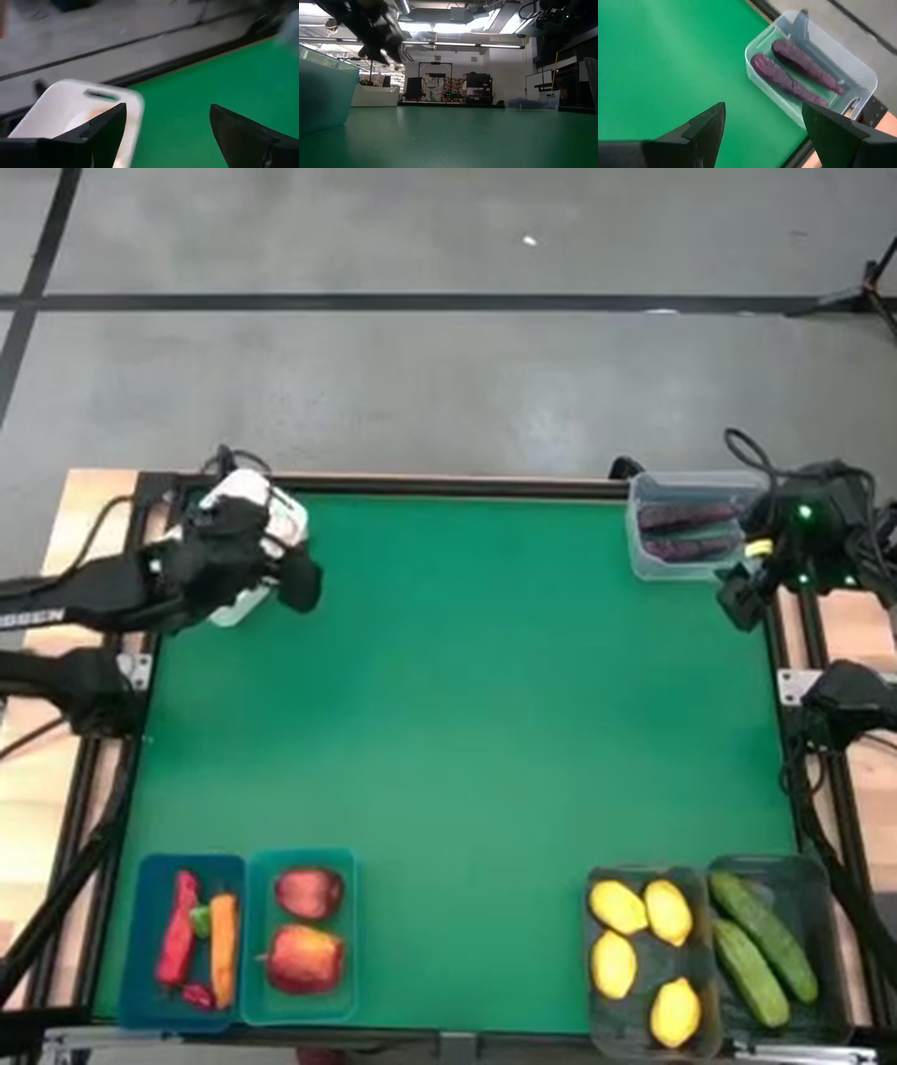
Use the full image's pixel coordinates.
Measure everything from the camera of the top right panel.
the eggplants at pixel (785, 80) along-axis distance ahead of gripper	165 mm
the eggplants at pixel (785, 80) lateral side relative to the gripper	right
